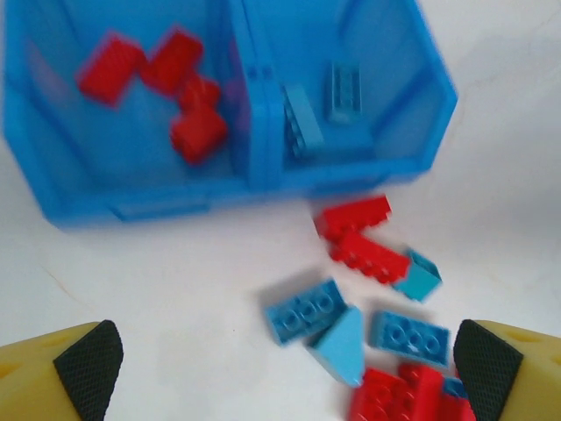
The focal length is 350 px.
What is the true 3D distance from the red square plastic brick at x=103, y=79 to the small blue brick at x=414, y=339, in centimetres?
About 35.5 cm

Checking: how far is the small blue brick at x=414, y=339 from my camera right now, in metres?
About 0.292 m

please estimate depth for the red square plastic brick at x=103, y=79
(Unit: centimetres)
About 30.5 cm

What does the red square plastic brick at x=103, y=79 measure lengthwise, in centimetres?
About 6.4 cm

